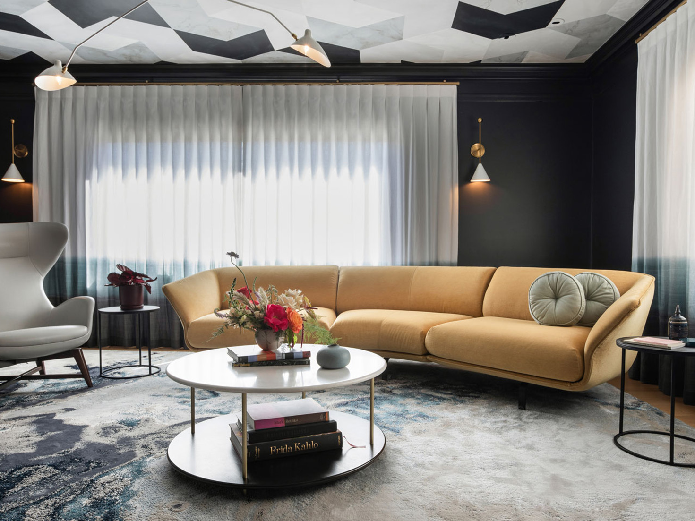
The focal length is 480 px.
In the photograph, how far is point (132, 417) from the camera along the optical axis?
7.92ft

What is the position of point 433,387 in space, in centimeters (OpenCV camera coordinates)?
(53, 79, 303)

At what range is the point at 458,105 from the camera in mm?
4566

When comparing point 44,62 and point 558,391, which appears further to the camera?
point 44,62

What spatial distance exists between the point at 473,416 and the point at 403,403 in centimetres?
40

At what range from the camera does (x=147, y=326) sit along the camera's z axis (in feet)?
14.5

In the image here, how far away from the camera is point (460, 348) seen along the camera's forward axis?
2.81 metres

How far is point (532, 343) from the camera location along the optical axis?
2523 mm

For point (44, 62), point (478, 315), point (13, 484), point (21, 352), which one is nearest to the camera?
point (13, 484)

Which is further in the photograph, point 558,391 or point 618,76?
point 618,76

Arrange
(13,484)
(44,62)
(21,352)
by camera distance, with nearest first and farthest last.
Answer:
(13,484) < (21,352) < (44,62)

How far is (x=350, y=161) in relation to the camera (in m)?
4.46

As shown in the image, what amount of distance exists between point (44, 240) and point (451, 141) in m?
3.40

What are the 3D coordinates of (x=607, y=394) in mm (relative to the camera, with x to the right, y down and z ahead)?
(1526, 788, 2893)

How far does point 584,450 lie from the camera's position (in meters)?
2.05

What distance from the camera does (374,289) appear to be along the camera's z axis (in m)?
3.89

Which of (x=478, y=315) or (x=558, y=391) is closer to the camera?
(x=558, y=391)

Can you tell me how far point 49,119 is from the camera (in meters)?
4.43

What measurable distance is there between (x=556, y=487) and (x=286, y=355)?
1.10 m

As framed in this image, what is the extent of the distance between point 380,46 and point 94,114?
2.69 m

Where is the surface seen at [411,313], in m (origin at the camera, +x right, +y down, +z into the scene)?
(0.46, 0.38, 3.50)

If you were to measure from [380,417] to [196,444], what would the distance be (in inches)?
36.6

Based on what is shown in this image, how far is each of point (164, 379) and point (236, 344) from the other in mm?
547
